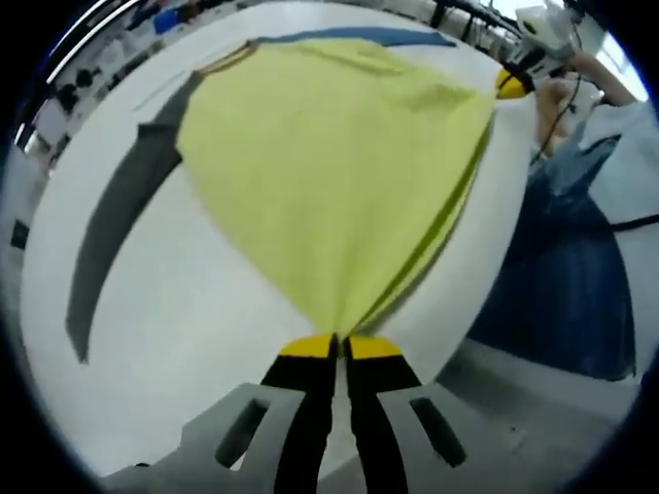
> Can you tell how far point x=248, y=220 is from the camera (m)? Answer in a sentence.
The depth of point x=248, y=220 is 0.145m.
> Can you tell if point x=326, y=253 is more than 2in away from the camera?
yes
